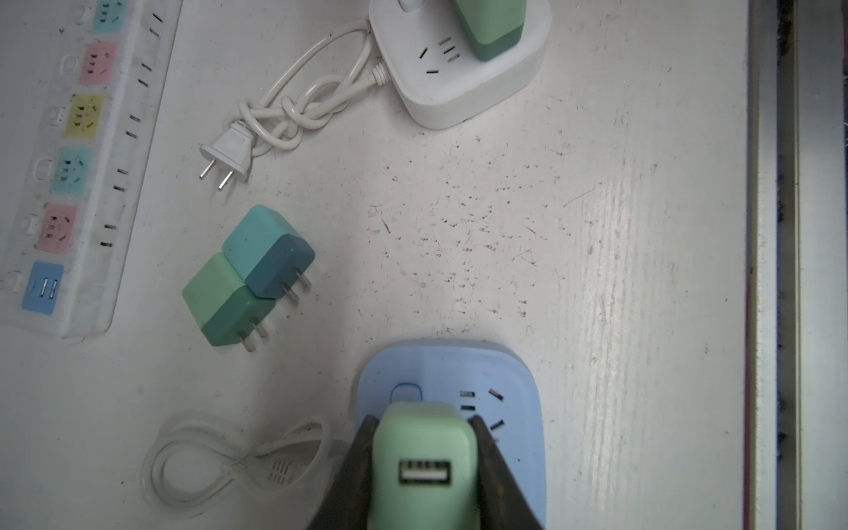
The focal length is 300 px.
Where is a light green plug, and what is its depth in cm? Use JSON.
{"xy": [424, 463], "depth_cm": 7.2}
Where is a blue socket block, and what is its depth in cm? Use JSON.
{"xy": [509, 376], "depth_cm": 15.0}
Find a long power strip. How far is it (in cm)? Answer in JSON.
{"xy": [69, 160], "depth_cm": 23.1}
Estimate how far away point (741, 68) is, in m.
0.174
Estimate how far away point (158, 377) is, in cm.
22.6
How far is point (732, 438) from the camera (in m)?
0.153
